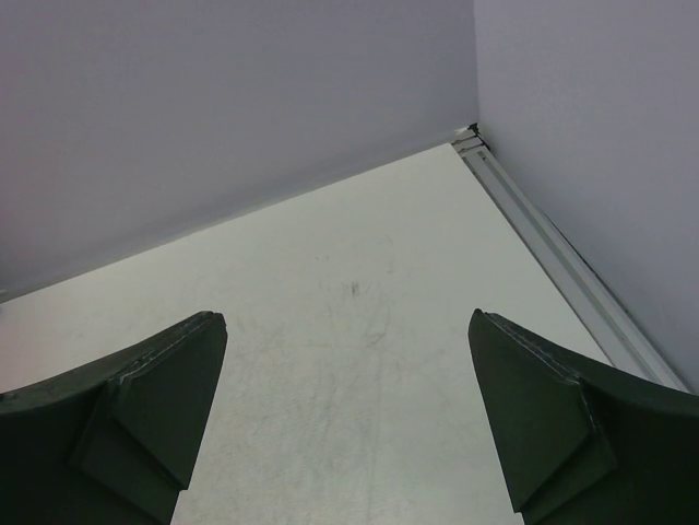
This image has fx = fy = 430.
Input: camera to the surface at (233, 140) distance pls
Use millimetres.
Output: 721 millimetres
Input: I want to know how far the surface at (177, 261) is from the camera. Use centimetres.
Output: 74.2 centimetres
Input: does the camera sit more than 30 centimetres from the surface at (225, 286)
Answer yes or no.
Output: Yes
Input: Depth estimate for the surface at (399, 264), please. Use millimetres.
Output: 603 millimetres
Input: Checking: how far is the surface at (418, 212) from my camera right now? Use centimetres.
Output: 65.9 centimetres
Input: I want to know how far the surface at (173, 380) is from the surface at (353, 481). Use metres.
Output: 0.376 metres
